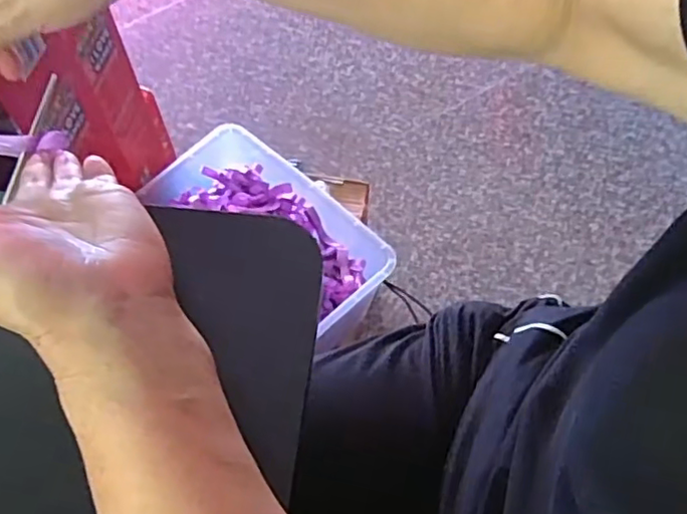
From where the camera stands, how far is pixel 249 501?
8.59 inches

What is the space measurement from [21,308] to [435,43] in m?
0.250

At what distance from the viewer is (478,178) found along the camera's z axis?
129.9 cm

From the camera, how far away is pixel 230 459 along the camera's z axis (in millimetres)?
225

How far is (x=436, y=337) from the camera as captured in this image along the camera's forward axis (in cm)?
51.0

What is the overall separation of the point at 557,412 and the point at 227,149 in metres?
0.601

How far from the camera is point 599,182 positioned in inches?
50.83

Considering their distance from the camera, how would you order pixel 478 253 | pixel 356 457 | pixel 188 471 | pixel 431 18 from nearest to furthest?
pixel 188 471 < pixel 431 18 < pixel 356 457 < pixel 478 253

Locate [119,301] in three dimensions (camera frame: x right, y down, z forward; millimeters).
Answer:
(-84, 17, 234)

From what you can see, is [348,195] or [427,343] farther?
[348,195]

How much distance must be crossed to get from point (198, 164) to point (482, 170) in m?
0.673

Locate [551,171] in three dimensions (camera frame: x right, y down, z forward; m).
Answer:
(0.413, -0.165, 1.307)

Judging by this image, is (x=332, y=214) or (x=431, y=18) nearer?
(x=431, y=18)

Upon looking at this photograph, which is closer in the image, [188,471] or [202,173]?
[188,471]

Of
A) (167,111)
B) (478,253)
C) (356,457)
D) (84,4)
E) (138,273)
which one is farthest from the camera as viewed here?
(167,111)

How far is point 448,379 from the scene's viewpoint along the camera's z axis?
47.6 centimetres

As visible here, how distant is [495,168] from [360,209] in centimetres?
48.8

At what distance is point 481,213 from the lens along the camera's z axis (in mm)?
1257

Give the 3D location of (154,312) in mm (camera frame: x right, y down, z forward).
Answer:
(-74, 22, 241)

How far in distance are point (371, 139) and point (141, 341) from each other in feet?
3.781

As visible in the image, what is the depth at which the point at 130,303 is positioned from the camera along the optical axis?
0.236 meters

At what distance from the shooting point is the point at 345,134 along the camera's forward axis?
1347 millimetres

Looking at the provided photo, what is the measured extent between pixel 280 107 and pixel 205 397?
1219 mm
